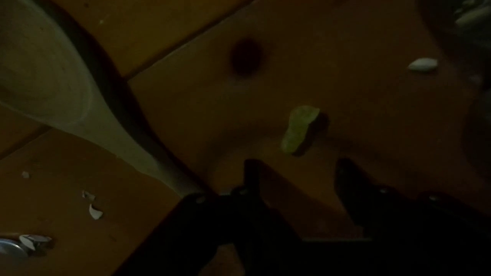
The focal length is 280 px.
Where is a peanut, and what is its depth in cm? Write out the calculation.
Position in the image: (299, 130)
Edges: (283, 151), (309, 105)
Apparent size = √((309 - 283)² + (151 - 105)²) = 53 px
True size ≈ 3.0 cm
Depth = focal length · true size / apparent size = 280 · 3.0 / 53 = 15.8 cm
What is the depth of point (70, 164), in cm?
17.1
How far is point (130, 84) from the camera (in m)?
0.147
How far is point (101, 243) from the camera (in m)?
0.203
